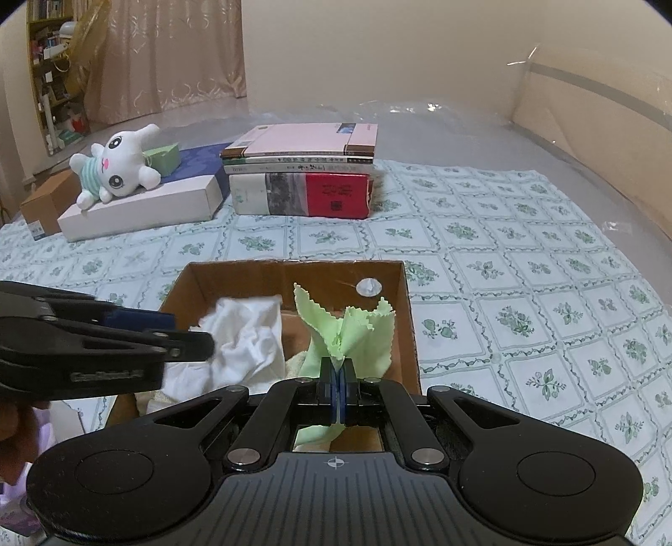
[INFO] the surface at (305, 273) → the surface at (389, 412) length: 0.223 m
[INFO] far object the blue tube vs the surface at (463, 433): Not in frame
[INFO] white flat box pixel: (143, 206)
